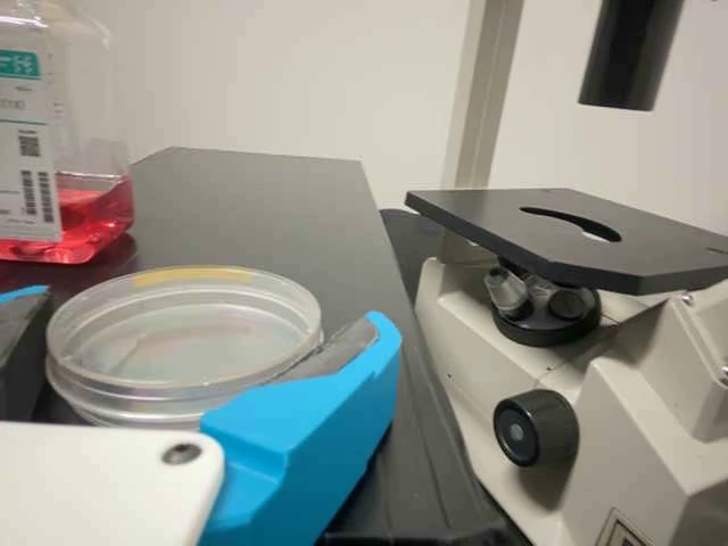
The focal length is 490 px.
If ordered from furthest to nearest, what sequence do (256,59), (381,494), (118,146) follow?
(256,59), (118,146), (381,494)

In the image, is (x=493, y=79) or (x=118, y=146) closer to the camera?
(x=118, y=146)

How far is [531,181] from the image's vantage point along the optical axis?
3.620 feet

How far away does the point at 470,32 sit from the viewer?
16.37 inches

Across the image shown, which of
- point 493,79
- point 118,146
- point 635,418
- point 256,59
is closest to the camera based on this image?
point 635,418

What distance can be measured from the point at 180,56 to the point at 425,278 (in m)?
0.821

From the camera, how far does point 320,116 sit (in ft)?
3.405

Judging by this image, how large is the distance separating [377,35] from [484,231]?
804mm

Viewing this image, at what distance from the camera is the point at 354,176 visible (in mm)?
563

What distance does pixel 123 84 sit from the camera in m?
1.023

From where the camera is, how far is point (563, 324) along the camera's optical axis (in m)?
0.341

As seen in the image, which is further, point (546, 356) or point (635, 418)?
point (546, 356)

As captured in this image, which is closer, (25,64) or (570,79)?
(25,64)

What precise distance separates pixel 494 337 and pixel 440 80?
2.596 ft

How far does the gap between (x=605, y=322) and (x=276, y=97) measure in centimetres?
85.4

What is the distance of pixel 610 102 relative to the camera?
1.021 ft

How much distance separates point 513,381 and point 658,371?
91 mm

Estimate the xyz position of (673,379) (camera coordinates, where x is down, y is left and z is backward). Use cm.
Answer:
(5.8, -16.6, -27.0)

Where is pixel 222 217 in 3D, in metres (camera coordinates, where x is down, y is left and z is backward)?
(-0.041, 0.107, -0.371)

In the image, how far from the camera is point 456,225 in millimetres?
337

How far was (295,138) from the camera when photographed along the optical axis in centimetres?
105.5

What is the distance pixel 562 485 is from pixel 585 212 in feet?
0.656

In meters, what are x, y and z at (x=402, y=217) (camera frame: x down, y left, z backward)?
(-0.106, -0.073, -0.967)
